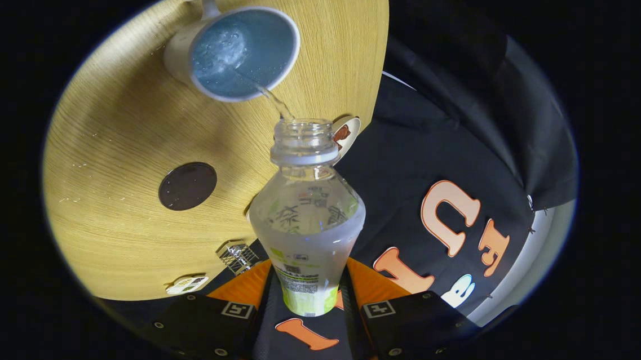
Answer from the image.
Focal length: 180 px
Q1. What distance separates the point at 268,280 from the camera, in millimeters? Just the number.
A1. 102

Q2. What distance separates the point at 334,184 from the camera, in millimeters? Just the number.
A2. 87

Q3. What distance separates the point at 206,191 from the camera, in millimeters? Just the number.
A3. 275

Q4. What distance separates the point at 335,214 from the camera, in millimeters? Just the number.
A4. 81

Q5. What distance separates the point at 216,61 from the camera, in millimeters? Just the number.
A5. 120

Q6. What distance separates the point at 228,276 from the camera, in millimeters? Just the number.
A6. 569

